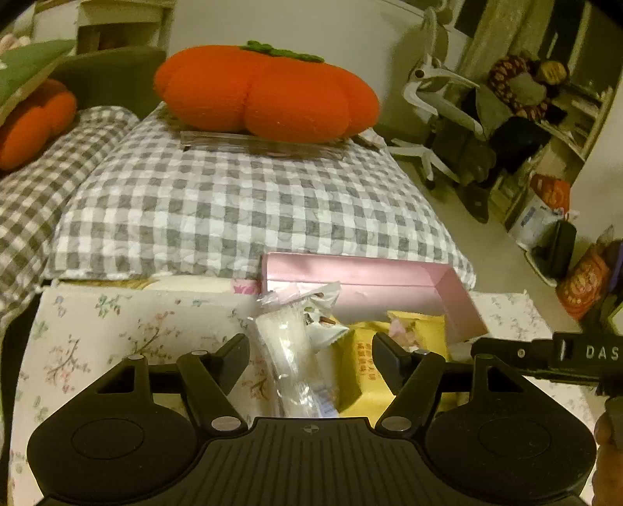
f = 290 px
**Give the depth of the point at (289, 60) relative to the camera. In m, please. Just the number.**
0.329

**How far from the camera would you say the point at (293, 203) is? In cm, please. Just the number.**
32.1

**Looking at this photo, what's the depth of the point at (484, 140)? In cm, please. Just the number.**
120.1

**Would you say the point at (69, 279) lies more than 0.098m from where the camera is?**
yes

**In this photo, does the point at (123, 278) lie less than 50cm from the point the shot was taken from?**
yes

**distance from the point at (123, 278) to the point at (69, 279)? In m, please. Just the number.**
0.068

